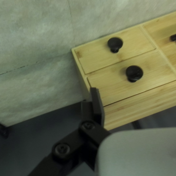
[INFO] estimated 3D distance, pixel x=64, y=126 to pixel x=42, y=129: 9 centimetres.
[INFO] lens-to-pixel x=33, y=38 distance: 33 centimetres.
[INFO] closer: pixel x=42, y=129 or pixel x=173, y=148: Pixel x=173, y=148.
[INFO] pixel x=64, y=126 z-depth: 67 centimetres.
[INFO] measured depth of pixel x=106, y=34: 40 centimetres.
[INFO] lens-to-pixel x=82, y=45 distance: 39 centimetres.
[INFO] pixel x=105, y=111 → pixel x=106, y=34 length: 18 centimetres.
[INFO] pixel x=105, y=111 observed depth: 32 centimetres.
